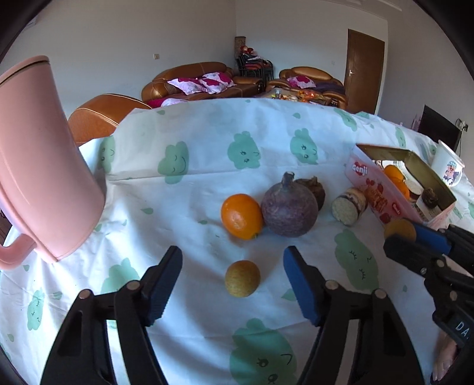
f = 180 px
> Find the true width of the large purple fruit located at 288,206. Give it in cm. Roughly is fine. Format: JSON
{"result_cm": 5}
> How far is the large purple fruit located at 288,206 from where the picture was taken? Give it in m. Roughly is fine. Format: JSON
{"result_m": 0.13}
